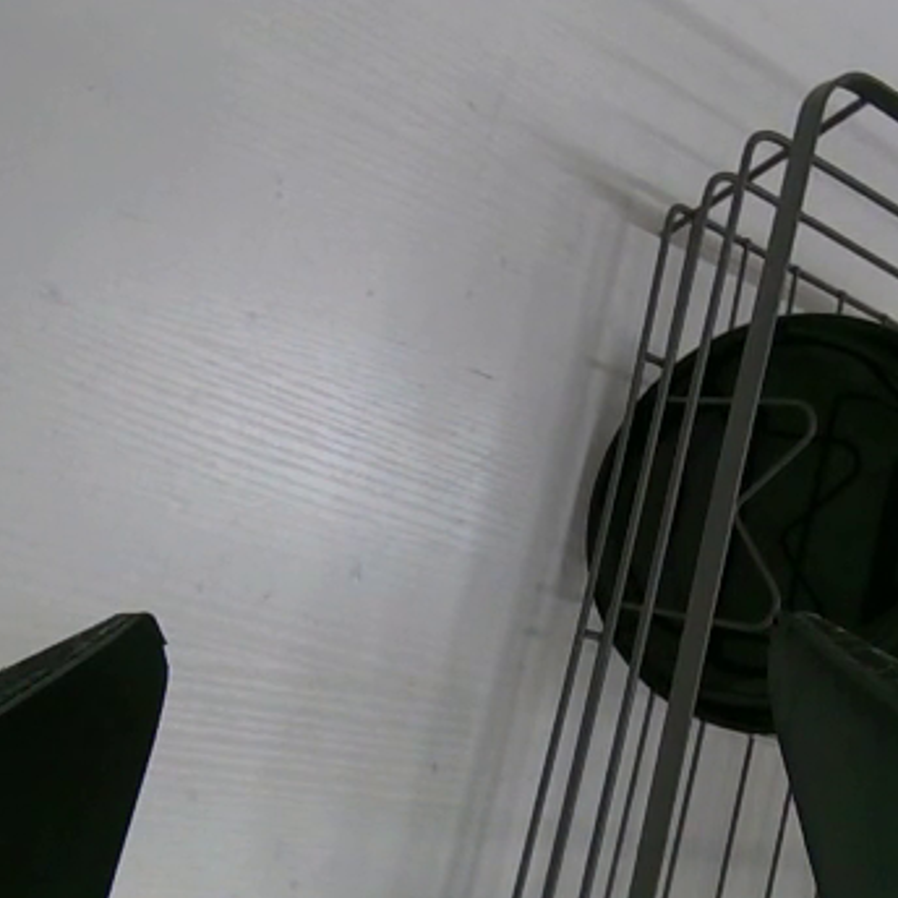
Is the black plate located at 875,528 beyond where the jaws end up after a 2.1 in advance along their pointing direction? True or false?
True
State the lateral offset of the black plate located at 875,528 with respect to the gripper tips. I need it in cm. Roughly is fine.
13 cm right
